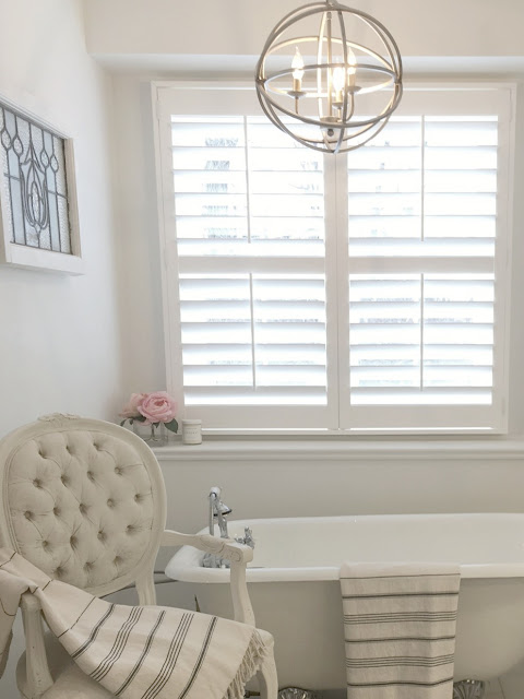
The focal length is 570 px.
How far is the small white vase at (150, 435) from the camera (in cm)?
252.7
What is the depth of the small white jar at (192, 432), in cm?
247.9
